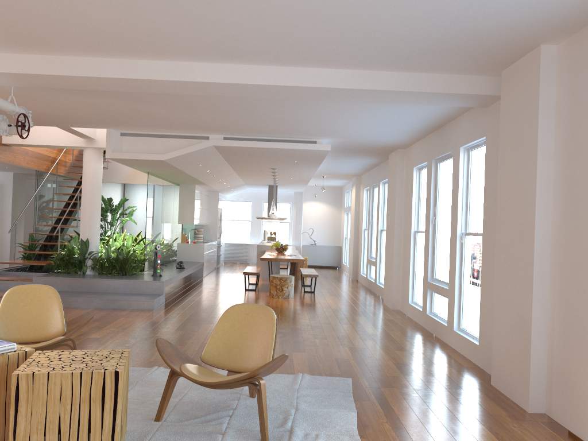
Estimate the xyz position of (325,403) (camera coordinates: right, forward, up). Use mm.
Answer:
(242, 3863, -1392)

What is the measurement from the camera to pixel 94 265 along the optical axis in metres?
8.80

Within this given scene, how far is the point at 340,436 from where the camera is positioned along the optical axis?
3.23 metres

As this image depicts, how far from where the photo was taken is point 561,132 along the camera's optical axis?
3.77 meters

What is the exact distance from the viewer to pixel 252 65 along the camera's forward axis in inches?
183

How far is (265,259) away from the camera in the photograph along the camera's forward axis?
990 cm

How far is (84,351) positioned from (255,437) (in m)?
1.20

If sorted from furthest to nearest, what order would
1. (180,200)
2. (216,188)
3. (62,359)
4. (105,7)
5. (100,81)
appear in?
1. (216,188)
2. (180,200)
3. (100,81)
4. (105,7)
5. (62,359)

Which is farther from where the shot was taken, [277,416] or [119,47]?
[119,47]

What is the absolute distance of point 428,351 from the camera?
18.7 ft

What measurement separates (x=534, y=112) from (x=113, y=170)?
36.9 feet

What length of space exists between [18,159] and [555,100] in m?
8.92

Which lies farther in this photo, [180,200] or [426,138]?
[180,200]

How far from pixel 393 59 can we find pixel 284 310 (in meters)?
4.73

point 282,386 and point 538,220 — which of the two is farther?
point 282,386

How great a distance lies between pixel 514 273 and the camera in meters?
4.18

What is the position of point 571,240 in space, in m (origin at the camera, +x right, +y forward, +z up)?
(1.96, 3.60, -0.14)

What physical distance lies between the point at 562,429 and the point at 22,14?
191 inches

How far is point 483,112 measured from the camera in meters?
5.28

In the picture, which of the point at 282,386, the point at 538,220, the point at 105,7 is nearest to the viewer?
the point at 105,7

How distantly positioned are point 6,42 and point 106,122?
2.93m

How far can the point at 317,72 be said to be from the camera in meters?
4.67

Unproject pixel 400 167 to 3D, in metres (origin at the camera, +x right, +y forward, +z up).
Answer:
(1.80, 8.60, 0.90)
